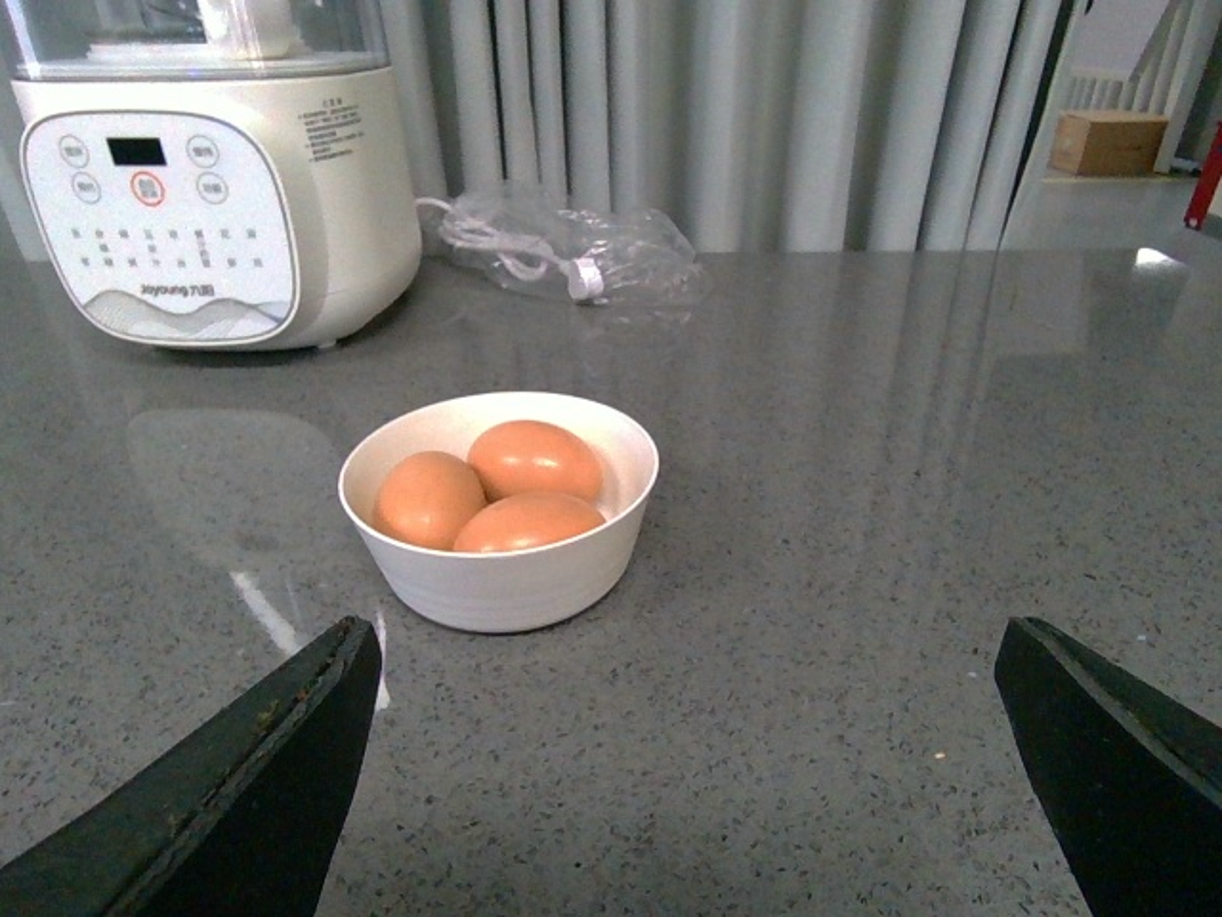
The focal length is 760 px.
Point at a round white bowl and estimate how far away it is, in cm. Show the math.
Pixel: (516, 591)
Edge pixels: (348, 511), (642, 511)
Size in the image = 642 - 348 = 294 px
Real size ≈ 10.3 cm
Depth = focal length · real size / size in the image = 760 · 10.3 / 294 = 26.6 cm
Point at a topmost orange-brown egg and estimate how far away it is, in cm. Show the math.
Pixel: (520, 457)
Edge pixels: (468, 459), (598, 461)
Size in the image = √((598 - 468)² + (461 - 459)²) = 130 px
Real size ≈ 5.2 cm
Depth = focal length · real size / size in the image = 760 · 5.2 / 130 = 30.4 cm
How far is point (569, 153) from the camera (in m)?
0.67
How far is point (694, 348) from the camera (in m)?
0.50
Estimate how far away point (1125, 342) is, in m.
0.50
